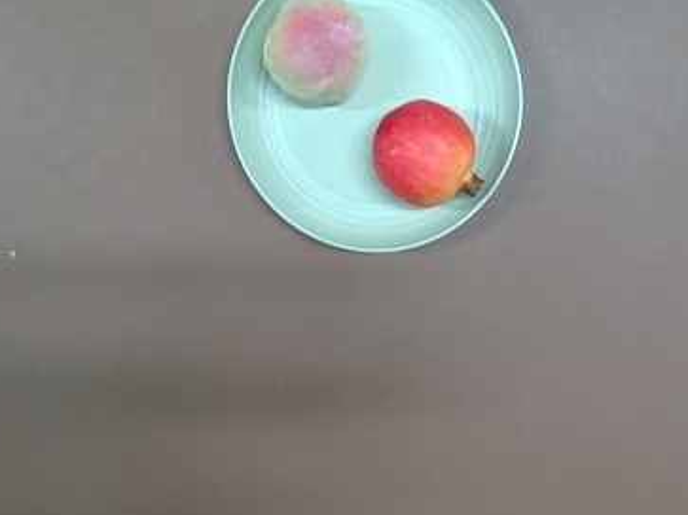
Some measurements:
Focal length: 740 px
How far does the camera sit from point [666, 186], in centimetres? 57.6 centimetres
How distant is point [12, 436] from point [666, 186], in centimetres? 59.8 centimetres
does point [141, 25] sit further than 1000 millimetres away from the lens No
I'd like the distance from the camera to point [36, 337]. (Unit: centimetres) 65.1 centimetres
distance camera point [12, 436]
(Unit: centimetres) 66.4 centimetres
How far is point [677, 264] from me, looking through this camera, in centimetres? 58.1 centimetres
